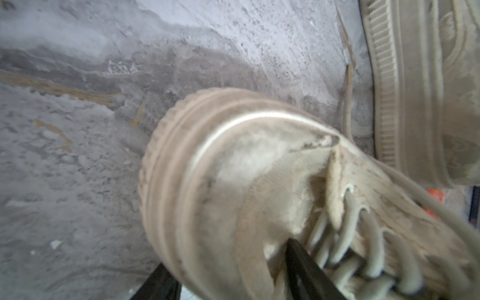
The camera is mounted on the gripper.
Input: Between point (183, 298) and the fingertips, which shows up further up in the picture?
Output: The fingertips are further up in the picture.
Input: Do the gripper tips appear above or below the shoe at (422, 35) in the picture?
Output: In the picture, the gripper tips are below the shoe at (422, 35).
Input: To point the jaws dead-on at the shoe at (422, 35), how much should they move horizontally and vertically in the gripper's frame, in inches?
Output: Go 5.4 in to the right and 4.1 in up.
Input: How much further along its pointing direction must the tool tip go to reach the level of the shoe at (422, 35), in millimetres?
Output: 83 mm or so.
